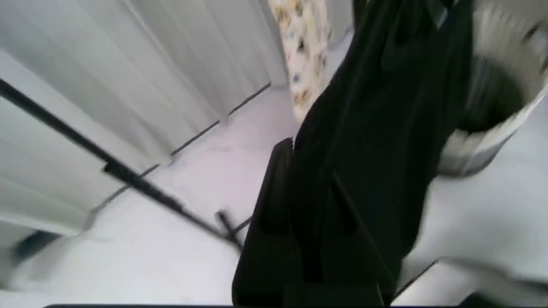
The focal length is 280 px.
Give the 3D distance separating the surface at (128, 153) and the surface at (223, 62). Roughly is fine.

0.7 meters or so.

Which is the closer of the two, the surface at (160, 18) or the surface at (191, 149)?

It's the surface at (160, 18).

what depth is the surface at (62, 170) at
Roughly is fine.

Close to 1.3 meters.

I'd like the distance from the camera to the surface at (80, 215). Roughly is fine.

1.4 meters.

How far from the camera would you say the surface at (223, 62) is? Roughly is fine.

About 1.4 meters from the camera.

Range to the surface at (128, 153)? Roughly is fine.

Roughly 1.4 meters from the viewpoint.

